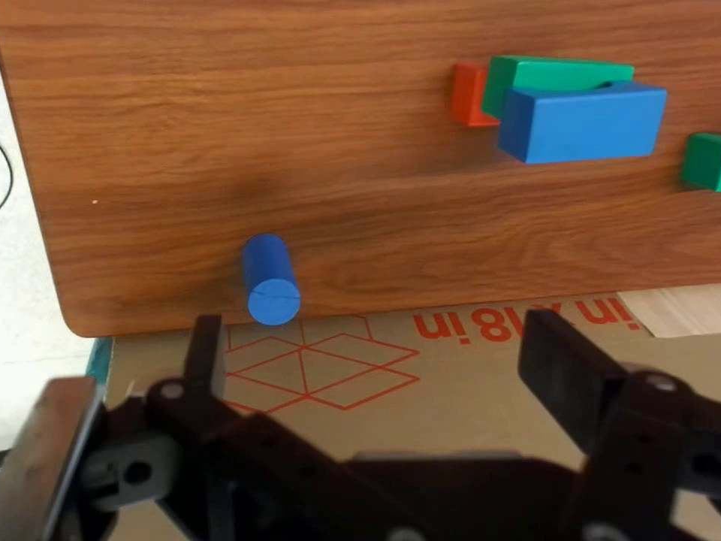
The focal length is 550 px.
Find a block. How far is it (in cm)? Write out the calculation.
Location: (593, 125)
Edge pixels: (581, 91), (585, 159)
Size in pixels = sqrt((585 - 581)^2 + (159 - 91)^2) = 68 px
True size: about 3.0 cm
Distance from the camera = focal length * true size / size in pixels = 550 * 3.0 / 68 = 24.3 cm
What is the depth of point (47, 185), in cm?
31.7
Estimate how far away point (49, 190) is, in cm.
31.8
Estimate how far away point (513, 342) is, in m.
0.38
